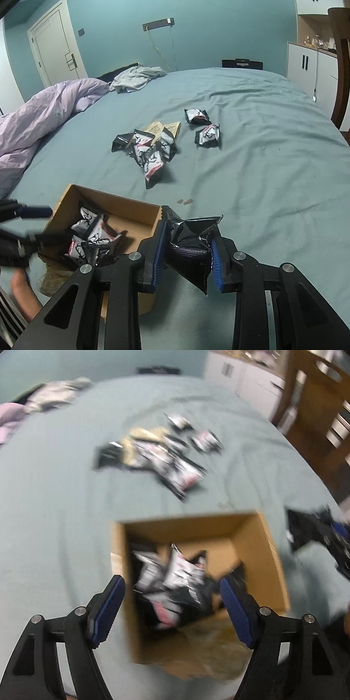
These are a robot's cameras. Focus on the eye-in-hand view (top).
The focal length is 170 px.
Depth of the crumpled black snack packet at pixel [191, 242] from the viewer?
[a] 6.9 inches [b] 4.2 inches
b
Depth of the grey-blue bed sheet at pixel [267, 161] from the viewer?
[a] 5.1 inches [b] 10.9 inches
b
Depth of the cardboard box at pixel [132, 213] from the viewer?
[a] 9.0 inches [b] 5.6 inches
a
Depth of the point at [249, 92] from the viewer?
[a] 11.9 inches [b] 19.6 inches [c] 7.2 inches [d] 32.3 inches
b
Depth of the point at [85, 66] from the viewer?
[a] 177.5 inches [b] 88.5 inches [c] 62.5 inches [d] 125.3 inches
c
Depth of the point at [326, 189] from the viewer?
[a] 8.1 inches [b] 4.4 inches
a
